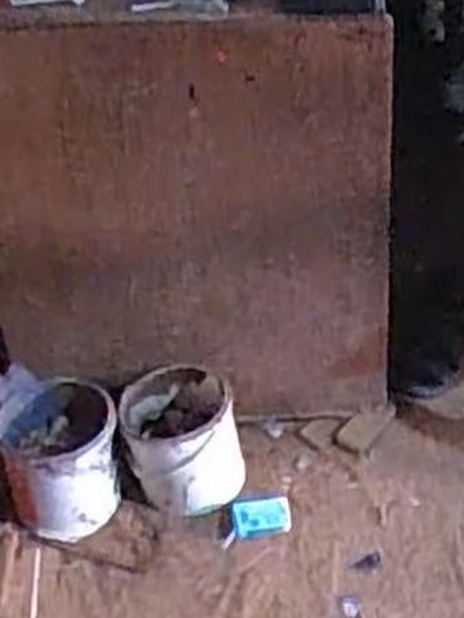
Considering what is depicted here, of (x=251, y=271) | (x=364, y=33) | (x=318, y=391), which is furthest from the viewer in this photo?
(x=318, y=391)

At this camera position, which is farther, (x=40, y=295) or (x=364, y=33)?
(x=40, y=295)

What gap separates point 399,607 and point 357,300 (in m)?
0.492

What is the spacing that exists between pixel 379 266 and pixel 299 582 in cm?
52.1

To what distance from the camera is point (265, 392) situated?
6.037ft

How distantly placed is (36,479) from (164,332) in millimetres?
305

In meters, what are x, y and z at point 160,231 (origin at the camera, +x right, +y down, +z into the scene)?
(-0.108, -0.119, 1.628)

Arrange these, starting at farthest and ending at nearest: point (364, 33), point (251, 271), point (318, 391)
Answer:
point (318, 391), point (251, 271), point (364, 33)

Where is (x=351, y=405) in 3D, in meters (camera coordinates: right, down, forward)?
(0.215, 0.172, 1.859)

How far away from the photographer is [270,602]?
165.1 centimetres

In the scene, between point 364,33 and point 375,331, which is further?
point 375,331

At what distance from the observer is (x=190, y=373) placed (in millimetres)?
1781

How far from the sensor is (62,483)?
165.0cm

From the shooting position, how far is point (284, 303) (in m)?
1.697

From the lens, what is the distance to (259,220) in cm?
159.2

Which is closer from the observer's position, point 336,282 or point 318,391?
point 336,282

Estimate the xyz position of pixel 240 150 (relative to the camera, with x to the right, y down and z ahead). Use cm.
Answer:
(1.3, -22.9, 151.6)

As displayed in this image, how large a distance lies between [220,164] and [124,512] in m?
0.613

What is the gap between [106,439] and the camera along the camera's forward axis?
5.488ft

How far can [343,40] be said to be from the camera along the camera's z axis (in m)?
1.380

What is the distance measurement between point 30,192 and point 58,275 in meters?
0.142

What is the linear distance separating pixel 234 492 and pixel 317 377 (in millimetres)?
241

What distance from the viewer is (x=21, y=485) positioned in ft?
5.512
